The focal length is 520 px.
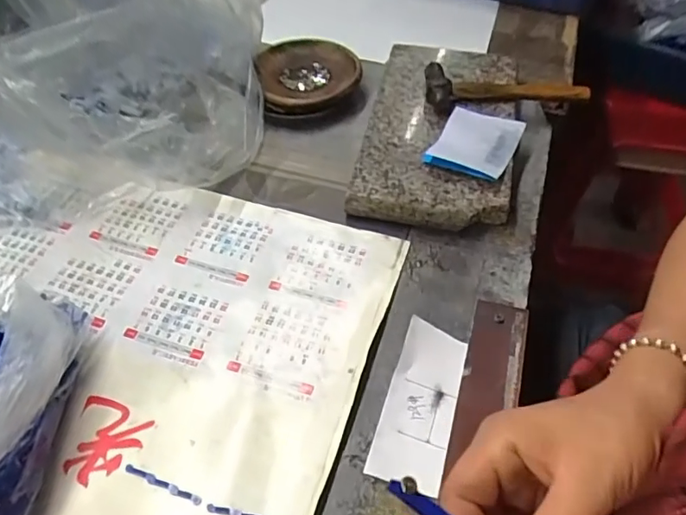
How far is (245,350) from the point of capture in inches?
14.34

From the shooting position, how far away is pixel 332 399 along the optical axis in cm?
33.7

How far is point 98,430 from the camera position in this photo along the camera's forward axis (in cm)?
33.2

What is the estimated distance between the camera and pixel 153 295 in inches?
15.64

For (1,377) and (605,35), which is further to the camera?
(605,35)

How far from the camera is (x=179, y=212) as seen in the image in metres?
0.45

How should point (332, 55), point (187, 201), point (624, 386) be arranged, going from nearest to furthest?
point (624, 386) < point (187, 201) < point (332, 55)

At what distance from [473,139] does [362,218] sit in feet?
0.42

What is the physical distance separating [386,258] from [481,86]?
0.21 meters

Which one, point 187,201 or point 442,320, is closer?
point 442,320

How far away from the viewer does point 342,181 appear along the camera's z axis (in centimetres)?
47.5

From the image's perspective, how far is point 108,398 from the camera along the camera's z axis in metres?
0.34

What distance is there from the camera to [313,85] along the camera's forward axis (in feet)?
1.79

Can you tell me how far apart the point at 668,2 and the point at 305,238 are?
0.73 meters

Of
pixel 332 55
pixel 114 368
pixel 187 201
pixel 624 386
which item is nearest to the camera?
pixel 624 386

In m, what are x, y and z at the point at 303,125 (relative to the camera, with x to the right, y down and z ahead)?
(-0.039, -0.130, 0.519)

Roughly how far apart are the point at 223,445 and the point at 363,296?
5.55 inches

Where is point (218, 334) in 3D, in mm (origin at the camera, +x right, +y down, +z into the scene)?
(-89, 55, 372)

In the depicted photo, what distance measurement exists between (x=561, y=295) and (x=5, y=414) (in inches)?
37.46

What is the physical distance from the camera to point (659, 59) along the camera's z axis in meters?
0.76

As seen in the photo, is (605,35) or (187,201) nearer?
(187,201)

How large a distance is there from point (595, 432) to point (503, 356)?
112 millimetres

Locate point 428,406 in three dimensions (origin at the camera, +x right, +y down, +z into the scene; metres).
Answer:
(0.055, 0.096, 0.337)
